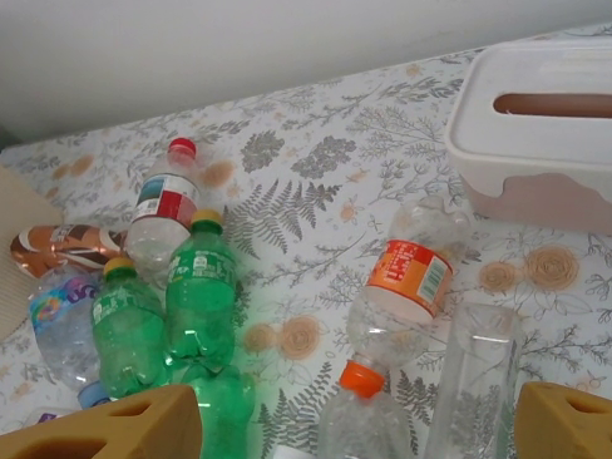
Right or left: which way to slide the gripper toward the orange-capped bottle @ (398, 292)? Right
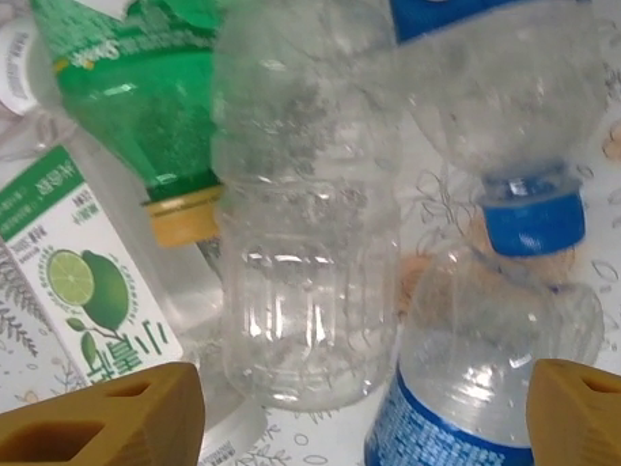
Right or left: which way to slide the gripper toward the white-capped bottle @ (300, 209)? Left
